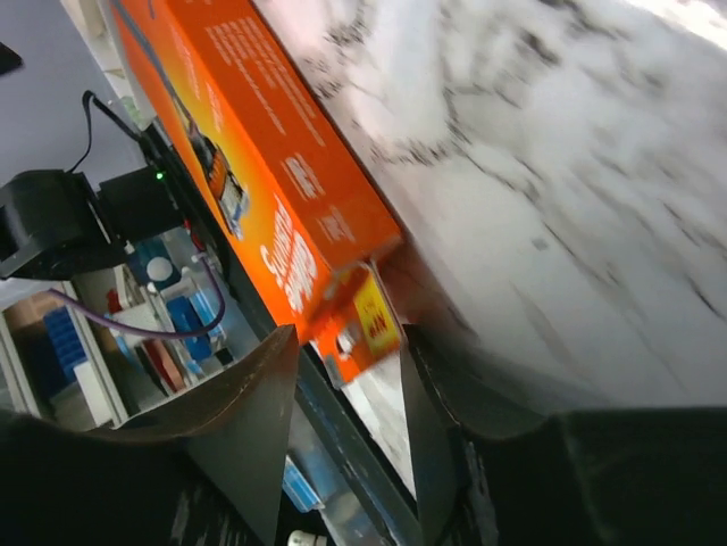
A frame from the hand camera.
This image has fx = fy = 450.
Operator: Which lies at a shorter distance from the camera: the spot at (231, 356) or the spot at (458, 304)?
a. the spot at (458, 304) b. the spot at (231, 356)
Robot: a
Operator: What's the straight distance from the spot at (216, 205) over to the spot at (458, 304)?
a. 394 millimetres b. 229 millimetres c. 77 millimetres d. 133 millimetres
Robot: d
Operator: How far do you reckon the spot at (231, 356) is from the spot at (517, 254)?
a. 554 millimetres b. 1152 millimetres c. 799 millimetres
Robot: c
Operator: Roughly how far is the spot at (450, 424) from the spot at (212, 63) in the actual scene?
a. 469 millimetres b. 119 millimetres c. 236 millimetres
Robot: b
Operator: In this picture, how far from the camera is the spot at (450, 424)?
a. 275 millimetres b. 138 millimetres c. 548 millimetres d. 69 millimetres
Robot: d
